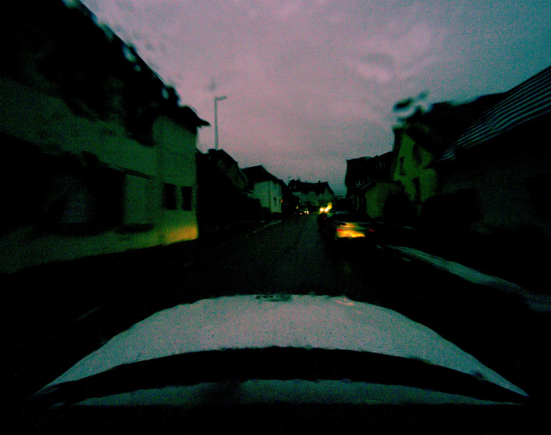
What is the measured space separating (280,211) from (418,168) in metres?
25.5

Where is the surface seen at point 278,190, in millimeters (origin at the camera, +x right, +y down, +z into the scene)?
(519, -4395, 38417)

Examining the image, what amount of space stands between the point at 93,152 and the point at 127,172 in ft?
3.75

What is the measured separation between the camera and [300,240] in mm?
11605

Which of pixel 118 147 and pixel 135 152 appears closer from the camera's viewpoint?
pixel 118 147

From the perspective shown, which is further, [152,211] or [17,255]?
[152,211]

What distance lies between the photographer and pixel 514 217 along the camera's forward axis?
264 inches

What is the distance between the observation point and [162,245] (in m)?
8.59

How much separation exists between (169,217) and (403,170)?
18.5 metres

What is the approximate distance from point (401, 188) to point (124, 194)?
20.2m

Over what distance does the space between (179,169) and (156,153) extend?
148 cm

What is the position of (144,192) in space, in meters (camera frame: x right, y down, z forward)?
(-4.53, -0.86, 7.84)

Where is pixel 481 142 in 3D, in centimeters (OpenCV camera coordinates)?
(640, -231, 721)

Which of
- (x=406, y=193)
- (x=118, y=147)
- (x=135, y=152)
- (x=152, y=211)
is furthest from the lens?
(x=406, y=193)

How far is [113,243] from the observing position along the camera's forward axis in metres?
6.58

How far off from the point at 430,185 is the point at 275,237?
9.53 metres

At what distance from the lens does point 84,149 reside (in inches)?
226

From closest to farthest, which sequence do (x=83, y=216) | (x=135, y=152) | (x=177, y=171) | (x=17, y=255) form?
(x=17, y=255) < (x=83, y=216) < (x=135, y=152) < (x=177, y=171)

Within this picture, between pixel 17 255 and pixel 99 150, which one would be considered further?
pixel 99 150

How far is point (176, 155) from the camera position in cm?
971

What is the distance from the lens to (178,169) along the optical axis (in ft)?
32.2

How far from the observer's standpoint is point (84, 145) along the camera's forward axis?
5.72 metres

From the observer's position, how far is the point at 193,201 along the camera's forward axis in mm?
11041
